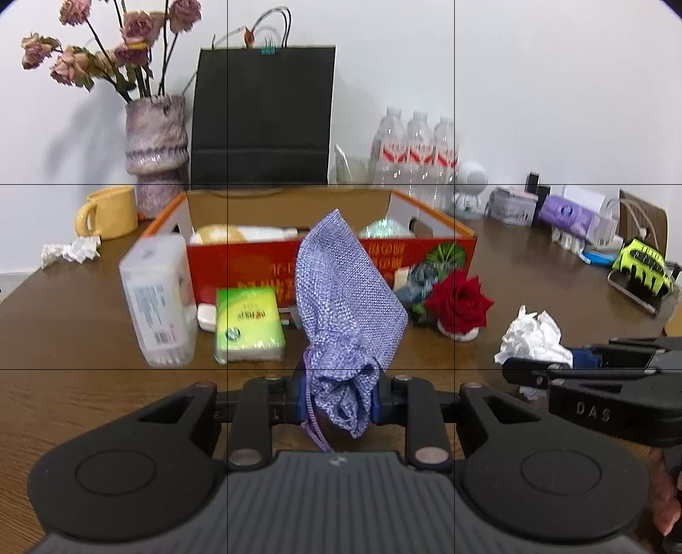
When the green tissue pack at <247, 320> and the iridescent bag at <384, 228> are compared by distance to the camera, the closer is the green tissue pack.
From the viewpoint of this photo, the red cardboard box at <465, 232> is 322mm away.
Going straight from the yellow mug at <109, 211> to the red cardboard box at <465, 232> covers 532mm.
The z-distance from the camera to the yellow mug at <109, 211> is 419mm.
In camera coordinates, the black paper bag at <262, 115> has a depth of 490mm.
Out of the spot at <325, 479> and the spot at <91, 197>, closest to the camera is the spot at <325, 479>.
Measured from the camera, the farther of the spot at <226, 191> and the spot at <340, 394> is the spot at <226, 191>.
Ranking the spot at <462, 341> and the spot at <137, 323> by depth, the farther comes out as the spot at <462, 341>.
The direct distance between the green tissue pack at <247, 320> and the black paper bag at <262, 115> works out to 422mm.
